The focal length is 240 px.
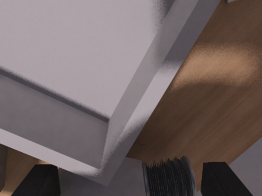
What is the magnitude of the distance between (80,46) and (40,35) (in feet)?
0.068

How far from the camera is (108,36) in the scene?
0.123m

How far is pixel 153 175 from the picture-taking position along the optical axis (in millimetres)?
126

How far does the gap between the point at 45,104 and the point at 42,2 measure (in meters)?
0.051

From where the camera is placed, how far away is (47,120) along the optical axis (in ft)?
0.367

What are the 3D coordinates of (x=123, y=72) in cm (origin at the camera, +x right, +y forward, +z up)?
(-0.4, 13.0, 1.4)

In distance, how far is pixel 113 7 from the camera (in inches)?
4.66

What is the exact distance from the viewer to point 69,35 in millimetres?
123

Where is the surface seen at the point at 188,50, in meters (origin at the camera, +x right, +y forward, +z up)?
(0.020, 0.083, 0.017)

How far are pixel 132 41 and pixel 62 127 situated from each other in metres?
0.056

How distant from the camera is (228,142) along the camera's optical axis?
0.151 m

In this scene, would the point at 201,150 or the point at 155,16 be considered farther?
the point at 201,150

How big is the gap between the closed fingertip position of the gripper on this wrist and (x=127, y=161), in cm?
1.8

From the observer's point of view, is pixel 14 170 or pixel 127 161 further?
pixel 14 170

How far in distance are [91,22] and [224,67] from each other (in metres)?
0.077

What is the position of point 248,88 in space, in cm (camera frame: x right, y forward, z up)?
(6.9, 13.8, 0.6)

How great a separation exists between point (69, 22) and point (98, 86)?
37 millimetres

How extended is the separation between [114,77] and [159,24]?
37 mm

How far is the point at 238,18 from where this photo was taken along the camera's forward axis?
12.5cm

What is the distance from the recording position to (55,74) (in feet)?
0.425

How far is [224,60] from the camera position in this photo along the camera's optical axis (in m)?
0.132

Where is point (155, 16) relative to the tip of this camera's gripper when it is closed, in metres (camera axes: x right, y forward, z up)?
(0.013, 0.011, 0.079)

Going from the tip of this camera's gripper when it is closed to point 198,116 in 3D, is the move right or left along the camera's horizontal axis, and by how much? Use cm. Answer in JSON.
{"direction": "right", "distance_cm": 4.1}

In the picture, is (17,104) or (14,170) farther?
(14,170)
